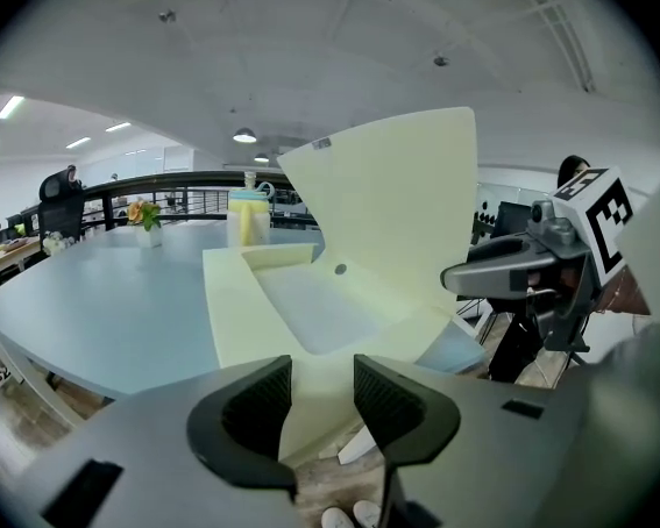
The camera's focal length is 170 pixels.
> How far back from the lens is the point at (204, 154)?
4.24 meters
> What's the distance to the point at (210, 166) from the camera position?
4.68 meters
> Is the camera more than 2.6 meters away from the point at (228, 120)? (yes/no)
Yes
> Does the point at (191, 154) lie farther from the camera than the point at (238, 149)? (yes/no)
No
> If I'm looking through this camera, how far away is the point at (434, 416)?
0.04 meters
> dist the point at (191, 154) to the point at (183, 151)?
0.28 meters
